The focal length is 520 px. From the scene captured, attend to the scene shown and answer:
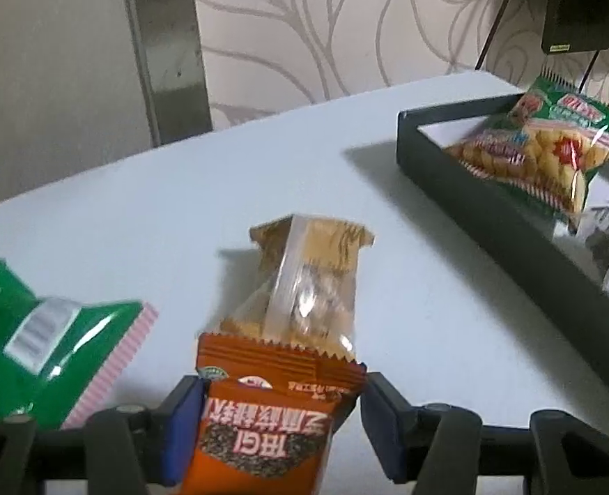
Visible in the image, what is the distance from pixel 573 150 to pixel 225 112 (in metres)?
0.37

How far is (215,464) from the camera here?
0.414ft

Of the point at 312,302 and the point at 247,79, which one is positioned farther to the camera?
the point at 247,79

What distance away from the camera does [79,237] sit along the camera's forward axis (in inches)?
12.16

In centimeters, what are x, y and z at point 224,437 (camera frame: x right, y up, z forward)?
(-2.1, -5.0, 12.9)

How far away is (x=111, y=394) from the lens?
22.0 centimetres

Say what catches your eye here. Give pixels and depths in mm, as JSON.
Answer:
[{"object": "orange snack packet", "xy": [265, 445], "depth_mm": 129}, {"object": "black box", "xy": [516, 250], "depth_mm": 261}, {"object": "green peanut bag", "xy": [551, 146], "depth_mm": 281}, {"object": "white table", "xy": [412, 278], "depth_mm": 276}, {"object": "tan nut packet", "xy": [307, 285], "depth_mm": 231}]

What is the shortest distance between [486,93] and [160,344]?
15.10 inches

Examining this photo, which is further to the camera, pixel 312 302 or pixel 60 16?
pixel 60 16

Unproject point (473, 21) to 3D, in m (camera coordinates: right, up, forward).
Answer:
(0.224, 0.296, 0.610)

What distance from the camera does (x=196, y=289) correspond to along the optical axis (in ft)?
0.89

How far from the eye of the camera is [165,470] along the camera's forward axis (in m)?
0.10

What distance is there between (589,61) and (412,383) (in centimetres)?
79.3

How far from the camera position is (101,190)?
350 mm

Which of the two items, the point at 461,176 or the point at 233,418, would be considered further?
the point at 461,176

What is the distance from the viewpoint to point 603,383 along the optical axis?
21.6cm

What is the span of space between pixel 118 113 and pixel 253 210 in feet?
0.65

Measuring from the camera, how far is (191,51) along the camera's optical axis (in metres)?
0.42
